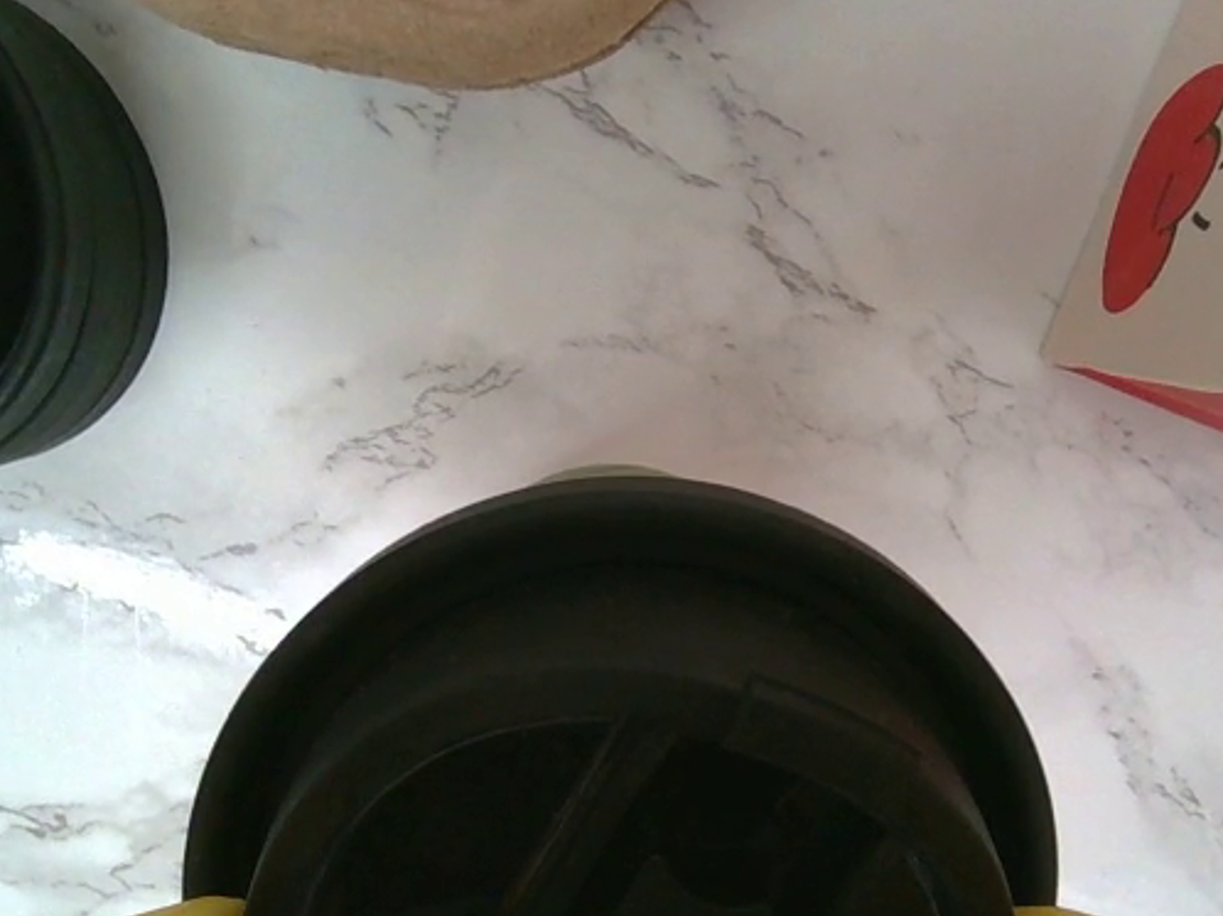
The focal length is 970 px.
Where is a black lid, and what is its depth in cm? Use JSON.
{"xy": [625, 836], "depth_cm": 8.1}
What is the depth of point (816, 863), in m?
0.08
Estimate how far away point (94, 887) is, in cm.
22.0
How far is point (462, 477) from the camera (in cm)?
19.7
